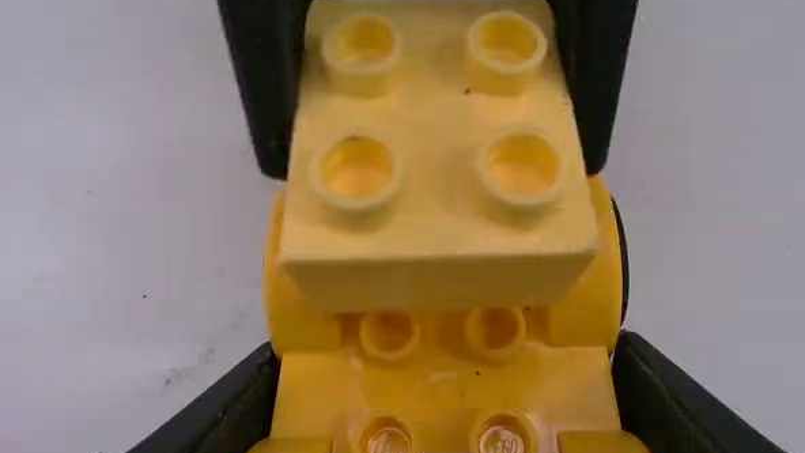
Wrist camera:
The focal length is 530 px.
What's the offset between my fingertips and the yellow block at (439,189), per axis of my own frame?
Roughly 0 cm to the left, 4 cm up and 2 cm back.
